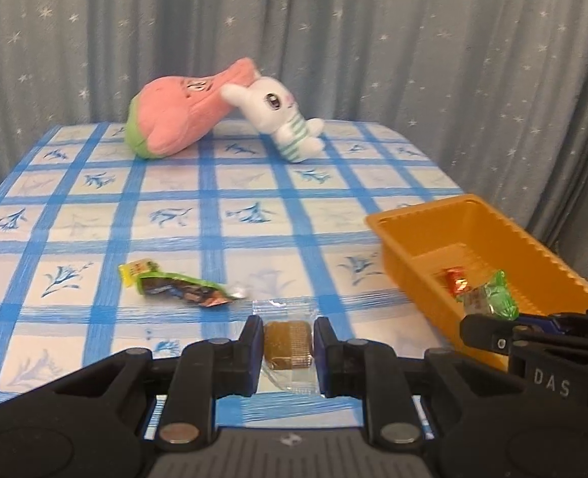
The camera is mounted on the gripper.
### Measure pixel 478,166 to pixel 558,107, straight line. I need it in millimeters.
363 millimeters

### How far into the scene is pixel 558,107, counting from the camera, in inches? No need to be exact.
38 inches

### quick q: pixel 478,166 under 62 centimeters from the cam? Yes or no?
No

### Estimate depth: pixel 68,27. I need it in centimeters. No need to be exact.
61 centimeters

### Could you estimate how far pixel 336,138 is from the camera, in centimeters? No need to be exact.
78 centimeters

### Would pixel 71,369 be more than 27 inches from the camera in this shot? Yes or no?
No

